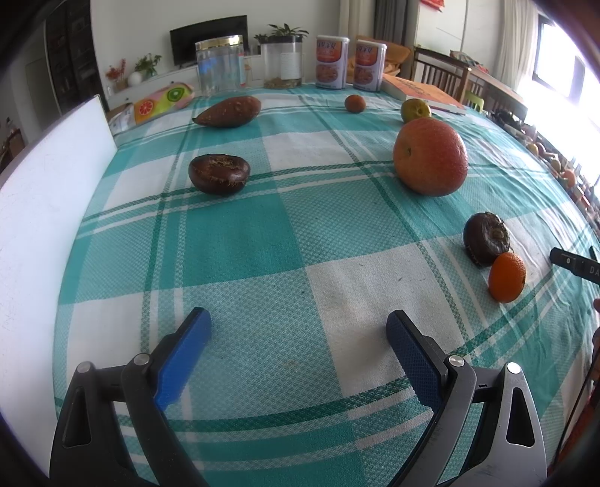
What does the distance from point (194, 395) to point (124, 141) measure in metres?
0.38

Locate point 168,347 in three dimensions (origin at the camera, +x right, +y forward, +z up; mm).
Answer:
(-50, 75, -39)

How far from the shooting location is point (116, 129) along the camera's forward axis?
28.4 centimetres

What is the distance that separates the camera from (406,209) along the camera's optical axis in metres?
0.17

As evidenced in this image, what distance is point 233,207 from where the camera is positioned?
0.542 ft

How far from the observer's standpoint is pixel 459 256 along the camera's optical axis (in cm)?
13.8

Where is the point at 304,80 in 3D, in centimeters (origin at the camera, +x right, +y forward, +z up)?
(1.7, 40.3, 36.1)

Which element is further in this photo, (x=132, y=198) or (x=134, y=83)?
(x=134, y=83)

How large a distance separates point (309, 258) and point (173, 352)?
9.1 cm

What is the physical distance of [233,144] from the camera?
0.23 meters

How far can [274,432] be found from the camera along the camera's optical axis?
0.08 metres

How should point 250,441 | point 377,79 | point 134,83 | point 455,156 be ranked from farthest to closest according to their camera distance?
point 134,83 → point 377,79 → point 455,156 → point 250,441

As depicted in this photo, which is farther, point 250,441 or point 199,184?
point 199,184

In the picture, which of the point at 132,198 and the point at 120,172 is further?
the point at 120,172

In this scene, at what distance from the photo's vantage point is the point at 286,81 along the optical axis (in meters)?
0.37

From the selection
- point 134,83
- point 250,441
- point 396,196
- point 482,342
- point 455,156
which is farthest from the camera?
point 134,83

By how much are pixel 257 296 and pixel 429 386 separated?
0.10 m

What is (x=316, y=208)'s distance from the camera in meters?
0.16

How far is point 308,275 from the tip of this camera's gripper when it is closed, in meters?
0.02

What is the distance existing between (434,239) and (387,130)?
188 millimetres

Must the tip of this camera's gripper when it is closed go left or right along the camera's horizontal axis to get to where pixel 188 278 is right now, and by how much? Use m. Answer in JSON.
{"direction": "left", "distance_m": 0.065}

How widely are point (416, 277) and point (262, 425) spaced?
11.9cm

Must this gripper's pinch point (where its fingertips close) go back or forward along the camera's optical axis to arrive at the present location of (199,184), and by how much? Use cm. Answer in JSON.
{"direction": "forward", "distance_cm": 2.5}

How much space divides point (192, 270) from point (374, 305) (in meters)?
0.11

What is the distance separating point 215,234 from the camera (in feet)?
0.49

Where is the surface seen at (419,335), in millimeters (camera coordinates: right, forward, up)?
(51, 82, -36)

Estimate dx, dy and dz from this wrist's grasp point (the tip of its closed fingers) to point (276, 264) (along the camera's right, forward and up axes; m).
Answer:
(-0.012, 0.005, 0.025)
